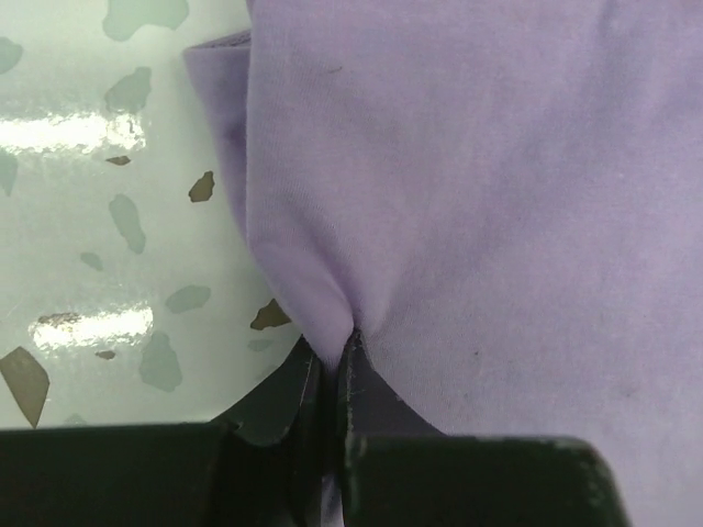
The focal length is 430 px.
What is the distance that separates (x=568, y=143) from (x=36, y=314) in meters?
0.179

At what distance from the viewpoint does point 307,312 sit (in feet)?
0.432

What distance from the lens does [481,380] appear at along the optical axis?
16.5 centimetres

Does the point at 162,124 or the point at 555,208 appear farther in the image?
the point at 555,208

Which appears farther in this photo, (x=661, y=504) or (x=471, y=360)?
(x=661, y=504)

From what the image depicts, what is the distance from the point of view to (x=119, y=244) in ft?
0.415

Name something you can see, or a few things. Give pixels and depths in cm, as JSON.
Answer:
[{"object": "lavender cloth", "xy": [330, 320], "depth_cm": 13.3}]

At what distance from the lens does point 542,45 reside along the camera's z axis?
137 millimetres

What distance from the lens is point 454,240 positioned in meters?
0.149

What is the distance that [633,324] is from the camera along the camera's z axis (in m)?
0.171

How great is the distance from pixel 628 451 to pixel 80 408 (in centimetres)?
21.6

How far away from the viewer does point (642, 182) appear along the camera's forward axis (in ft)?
0.514

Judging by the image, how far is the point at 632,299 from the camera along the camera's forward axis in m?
0.168

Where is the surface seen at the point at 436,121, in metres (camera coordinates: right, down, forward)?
(0.025, -0.047, 0.137)

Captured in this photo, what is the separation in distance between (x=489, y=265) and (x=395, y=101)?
0.065 m

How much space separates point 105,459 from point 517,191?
0.474 ft

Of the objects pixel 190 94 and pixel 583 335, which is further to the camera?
pixel 583 335

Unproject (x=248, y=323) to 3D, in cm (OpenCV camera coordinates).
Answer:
(-3.7, 1.9, 14.5)
